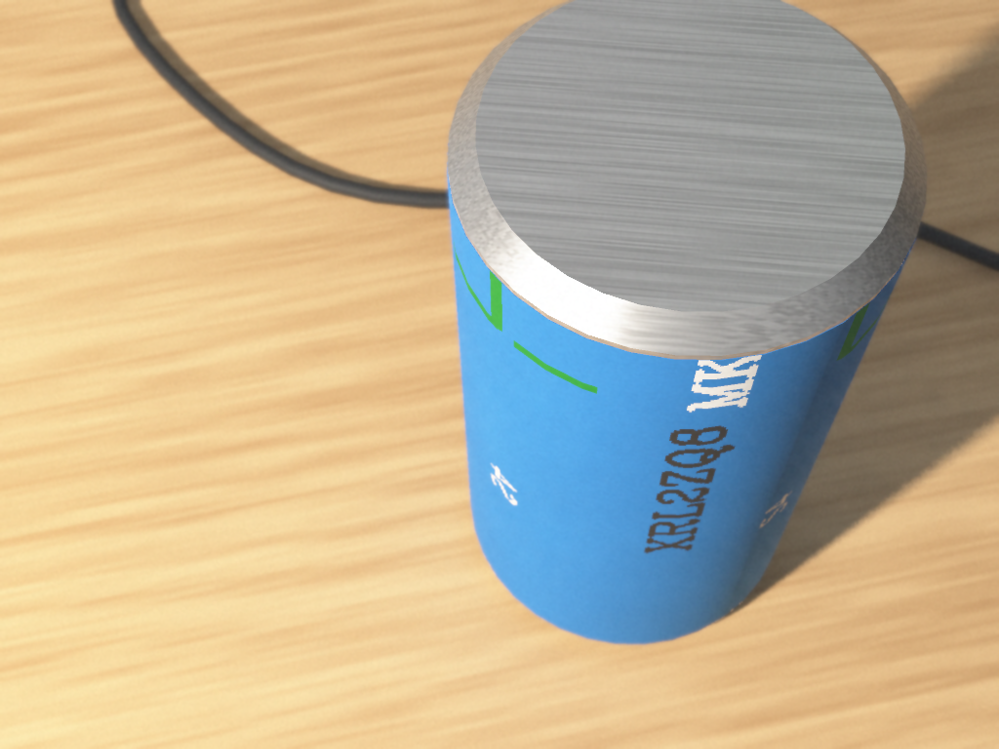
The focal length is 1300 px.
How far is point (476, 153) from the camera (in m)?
0.17
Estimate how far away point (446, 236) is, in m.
0.32
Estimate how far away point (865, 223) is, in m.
0.17
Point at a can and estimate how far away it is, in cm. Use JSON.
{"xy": [665, 294], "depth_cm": 16.4}
